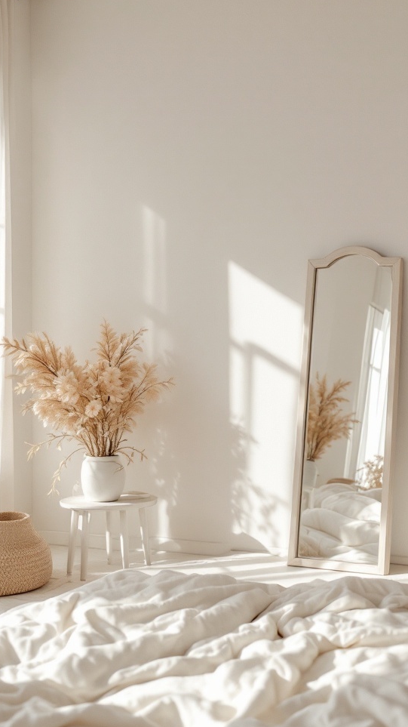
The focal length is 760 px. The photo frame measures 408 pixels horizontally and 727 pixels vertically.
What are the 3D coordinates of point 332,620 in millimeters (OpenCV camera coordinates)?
(327, 651, 1923)

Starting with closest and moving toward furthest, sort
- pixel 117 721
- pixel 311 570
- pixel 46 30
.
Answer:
pixel 117 721
pixel 311 570
pixel 46 30

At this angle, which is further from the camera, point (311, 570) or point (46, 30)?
point (46, 30)

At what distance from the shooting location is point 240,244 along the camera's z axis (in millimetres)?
4351

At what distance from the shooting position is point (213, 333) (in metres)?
4.43

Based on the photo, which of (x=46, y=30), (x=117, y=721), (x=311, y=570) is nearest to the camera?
(x=117, y=721)

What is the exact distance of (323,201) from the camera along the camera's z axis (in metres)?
4.18

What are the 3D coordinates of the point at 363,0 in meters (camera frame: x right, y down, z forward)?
(0.85, -1.93, 4.07)

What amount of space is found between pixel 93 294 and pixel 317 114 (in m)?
1.69

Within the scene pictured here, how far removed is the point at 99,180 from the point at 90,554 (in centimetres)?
226

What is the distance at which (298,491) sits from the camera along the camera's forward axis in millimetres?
4127

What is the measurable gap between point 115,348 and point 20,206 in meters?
1.21

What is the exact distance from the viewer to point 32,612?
211cm

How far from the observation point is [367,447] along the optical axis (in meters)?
3.98

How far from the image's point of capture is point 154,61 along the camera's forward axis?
4531 millimetres

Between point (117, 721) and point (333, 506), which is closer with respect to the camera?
point (117, 721)

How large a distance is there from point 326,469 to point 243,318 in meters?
0.98

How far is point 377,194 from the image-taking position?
406 centimetres

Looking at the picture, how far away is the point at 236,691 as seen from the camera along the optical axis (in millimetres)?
1574

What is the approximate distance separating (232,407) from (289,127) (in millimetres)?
1597

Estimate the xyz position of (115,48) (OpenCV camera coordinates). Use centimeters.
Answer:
(-53, -190, 462)

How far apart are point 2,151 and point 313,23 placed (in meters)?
1.92
